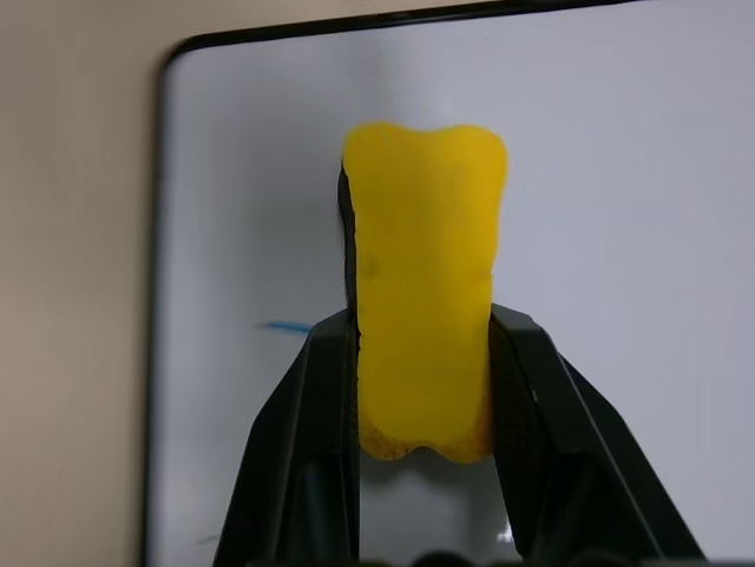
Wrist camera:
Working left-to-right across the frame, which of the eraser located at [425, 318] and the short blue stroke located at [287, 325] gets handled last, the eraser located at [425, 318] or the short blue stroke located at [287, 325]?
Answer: The eraser
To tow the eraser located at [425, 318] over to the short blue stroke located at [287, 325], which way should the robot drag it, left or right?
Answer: Left
